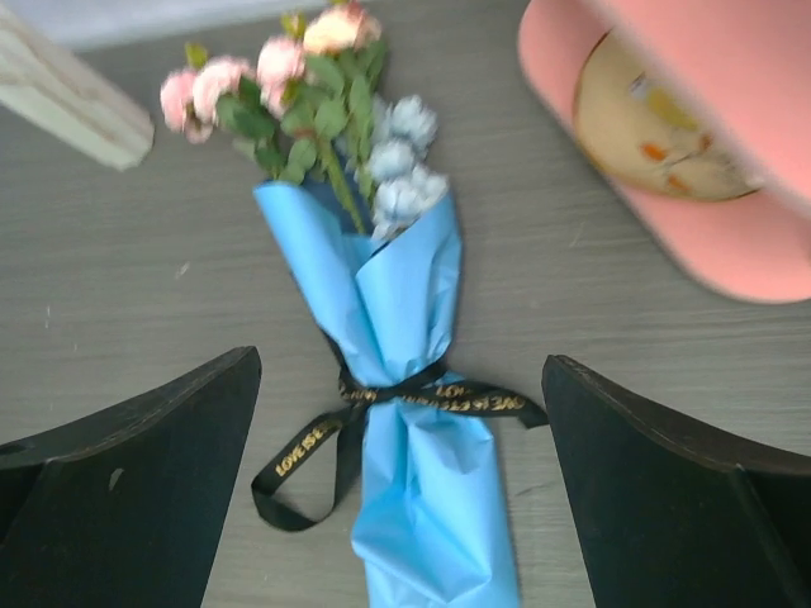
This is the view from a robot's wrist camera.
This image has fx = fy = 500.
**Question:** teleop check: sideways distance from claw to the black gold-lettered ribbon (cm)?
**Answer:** right 5.1cm

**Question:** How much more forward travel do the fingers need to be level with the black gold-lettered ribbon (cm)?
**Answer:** 12.4cm

